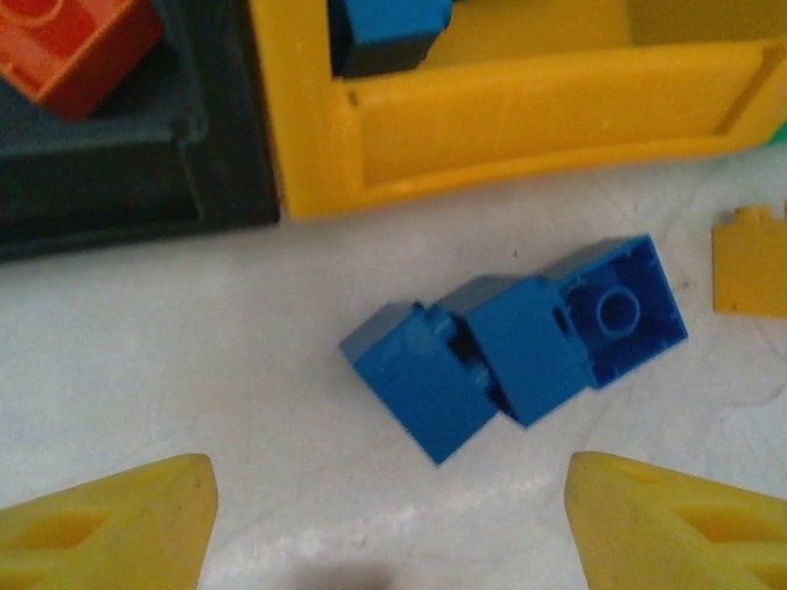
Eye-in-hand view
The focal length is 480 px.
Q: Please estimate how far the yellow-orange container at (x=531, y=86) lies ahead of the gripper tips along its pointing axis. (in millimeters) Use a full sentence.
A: To be level with the yellow-orange container at (x=531, y=86), the gripper must still advance 31 millimeters.
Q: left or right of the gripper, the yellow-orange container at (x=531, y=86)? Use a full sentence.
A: With respect to the fingers, the yellow-orange container at (x=531, y=86) is located on the right.
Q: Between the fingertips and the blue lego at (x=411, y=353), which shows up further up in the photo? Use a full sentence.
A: In the photo, the blue lego at (x=411, y=353) appears further up.
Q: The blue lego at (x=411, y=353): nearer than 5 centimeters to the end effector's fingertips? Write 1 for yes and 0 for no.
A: 1
